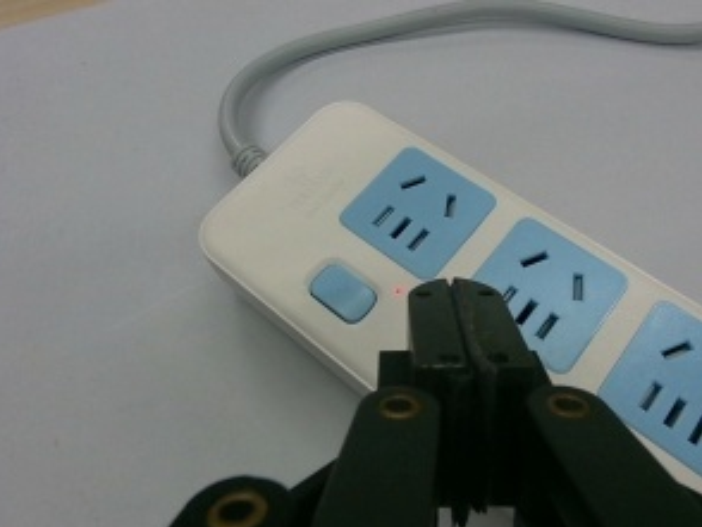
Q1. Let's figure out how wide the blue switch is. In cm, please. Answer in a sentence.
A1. From the image, the width of the blue switch is estimated at 1.1 cm.

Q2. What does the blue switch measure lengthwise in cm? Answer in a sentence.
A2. The actual length of the blue switch is close to 1.8 cm.

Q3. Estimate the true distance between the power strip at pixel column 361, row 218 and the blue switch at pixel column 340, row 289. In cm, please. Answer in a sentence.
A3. As the crow flies, the power strip at pixel column 361, row 218 to the blue switch at pixel column 340, row 289 is 2.3 cm.

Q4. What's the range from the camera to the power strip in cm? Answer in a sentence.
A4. The camera's distance to the power strip comes out to 14.9 cm.

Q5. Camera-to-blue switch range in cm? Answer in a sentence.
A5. The blue switch lies at roughly 14.0 cm from the camera.

